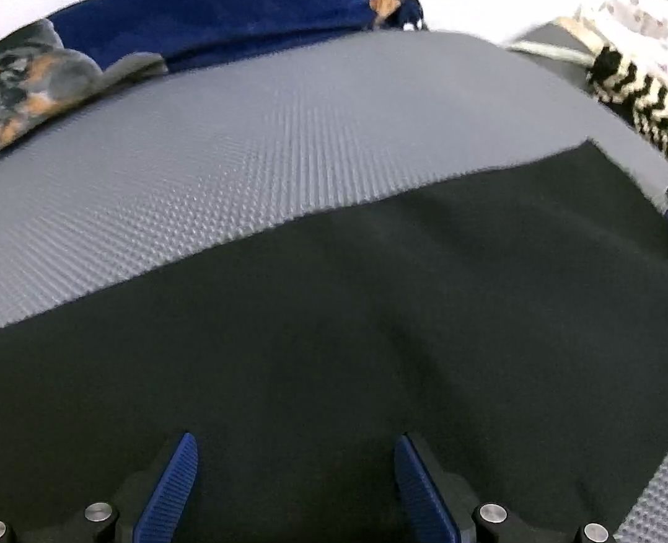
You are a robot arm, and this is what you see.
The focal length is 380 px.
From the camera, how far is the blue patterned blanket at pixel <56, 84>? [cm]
The blue patterned blanket at pixel <56, 84> sits about 26.8 cm away.
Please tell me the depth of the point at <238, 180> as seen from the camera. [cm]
The depth is 21.6 cm.
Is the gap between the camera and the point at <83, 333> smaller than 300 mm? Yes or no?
Yes.
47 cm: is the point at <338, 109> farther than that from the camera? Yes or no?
No.
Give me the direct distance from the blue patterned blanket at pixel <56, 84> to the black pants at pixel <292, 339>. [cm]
approx 35.1 cm
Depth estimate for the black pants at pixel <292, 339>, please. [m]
It's about 0.145 m away.
